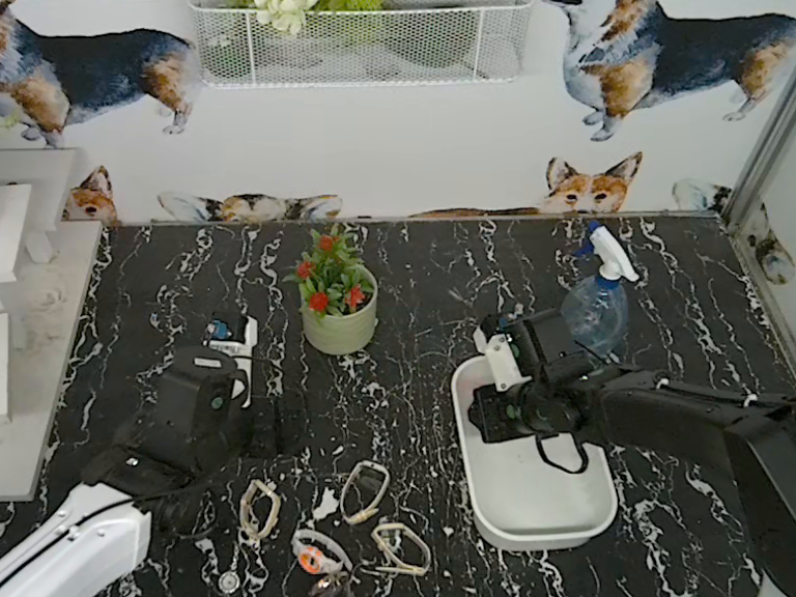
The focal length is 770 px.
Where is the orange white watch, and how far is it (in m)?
(316, 555), 0.868 m
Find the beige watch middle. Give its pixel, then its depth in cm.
(363, 490), 94.8 cm
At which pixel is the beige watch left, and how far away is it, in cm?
(247, 522), 91.5 cm
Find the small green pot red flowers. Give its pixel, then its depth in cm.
(338, 290), 100.2 cm
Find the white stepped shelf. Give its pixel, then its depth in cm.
(27, 194), 95.9 cm
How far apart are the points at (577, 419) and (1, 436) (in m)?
0.705
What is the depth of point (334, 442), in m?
0.997
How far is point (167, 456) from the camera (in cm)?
65.4
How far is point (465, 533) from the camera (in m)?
0.913
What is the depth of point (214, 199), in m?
1.260
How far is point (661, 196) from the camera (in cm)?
126.5
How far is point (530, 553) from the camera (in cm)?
90.0
